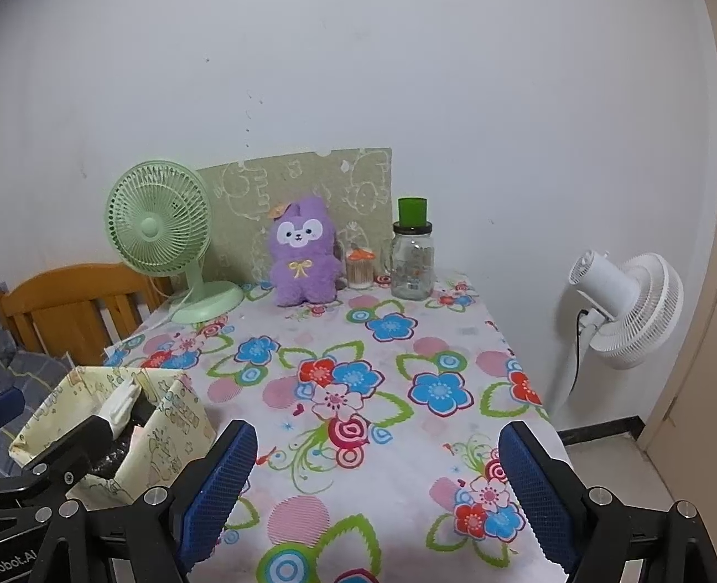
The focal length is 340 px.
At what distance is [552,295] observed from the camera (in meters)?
0.782

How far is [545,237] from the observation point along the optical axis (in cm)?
72.4

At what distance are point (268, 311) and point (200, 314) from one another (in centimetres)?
14.2

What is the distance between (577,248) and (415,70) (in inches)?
22.36

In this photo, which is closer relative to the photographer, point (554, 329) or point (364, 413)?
point (364, 413)

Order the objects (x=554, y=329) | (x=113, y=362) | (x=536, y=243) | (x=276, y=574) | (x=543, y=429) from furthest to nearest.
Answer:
(x=554, y=329), (x=536, y=243), (x=113, y=362), (x=543, y=429), (x=276, y=574)

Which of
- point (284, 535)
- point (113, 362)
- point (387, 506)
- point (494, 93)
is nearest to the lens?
point (284, 535)

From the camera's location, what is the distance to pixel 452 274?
2.470 ft

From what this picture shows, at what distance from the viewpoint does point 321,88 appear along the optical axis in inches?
24.27

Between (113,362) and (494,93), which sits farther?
(494,93)

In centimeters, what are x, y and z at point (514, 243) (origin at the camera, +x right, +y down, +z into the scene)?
(36.3, -11.9, 73.6)

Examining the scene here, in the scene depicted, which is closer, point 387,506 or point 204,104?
point 387,506

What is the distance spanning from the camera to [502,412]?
355 millimetres

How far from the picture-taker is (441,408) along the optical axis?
37.2cm

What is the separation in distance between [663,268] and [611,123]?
378 mm

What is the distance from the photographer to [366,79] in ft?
1.993

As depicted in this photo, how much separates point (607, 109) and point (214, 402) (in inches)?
39.75

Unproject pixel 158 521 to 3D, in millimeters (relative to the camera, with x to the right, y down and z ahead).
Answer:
(-50, 53, 57)

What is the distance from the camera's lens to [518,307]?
0.797m

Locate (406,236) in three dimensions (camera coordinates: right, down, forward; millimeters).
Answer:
(85, -99, 602)

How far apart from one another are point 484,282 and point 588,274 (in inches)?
10.06

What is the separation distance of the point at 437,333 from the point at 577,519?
1.565 feet

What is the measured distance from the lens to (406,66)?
23.30 inches
